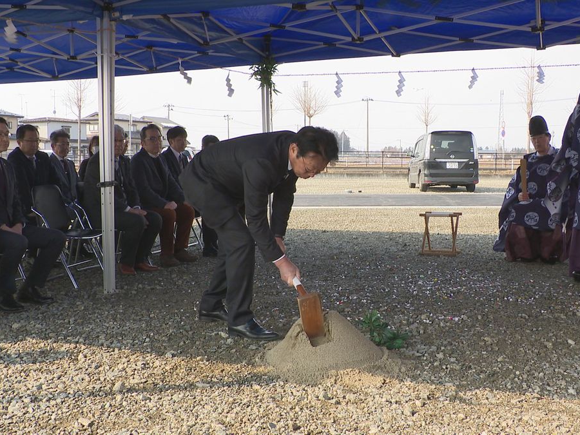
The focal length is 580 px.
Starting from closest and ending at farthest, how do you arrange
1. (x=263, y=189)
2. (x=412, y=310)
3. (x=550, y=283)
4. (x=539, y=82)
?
(x=263, y=189)
(x=412, y=310)
(x=550, y=283)
(x=539, y=82)

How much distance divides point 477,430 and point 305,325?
3.50ft

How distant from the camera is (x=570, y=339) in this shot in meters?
3.63

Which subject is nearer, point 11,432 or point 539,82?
point 11,432

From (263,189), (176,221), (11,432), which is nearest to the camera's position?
(11,432)

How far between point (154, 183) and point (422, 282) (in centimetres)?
292

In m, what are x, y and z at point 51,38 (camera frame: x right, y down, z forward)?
(-2.83, -2.12, 6.93)

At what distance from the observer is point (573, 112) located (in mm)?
5118

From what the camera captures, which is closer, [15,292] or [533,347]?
[533,347]

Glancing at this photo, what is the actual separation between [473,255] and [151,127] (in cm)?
381

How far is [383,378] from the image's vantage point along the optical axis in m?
3.02

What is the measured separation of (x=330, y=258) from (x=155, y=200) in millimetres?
2003

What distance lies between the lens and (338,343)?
3.20 m

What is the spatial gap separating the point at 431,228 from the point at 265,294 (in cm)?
483

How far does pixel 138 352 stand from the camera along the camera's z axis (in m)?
3.49

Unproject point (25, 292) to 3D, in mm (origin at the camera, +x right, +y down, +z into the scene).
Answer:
(-2020, 571, 4458)

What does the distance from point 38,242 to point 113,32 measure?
5.91ft

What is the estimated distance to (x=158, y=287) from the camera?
512 centimetres

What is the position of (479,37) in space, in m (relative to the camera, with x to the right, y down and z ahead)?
(2.10, -2.00, 6.44)

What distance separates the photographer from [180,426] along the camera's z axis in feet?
8.35

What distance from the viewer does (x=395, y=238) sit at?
312 inches

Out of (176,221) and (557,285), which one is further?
(176,221)

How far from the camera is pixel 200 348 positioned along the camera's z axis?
11.6 feet
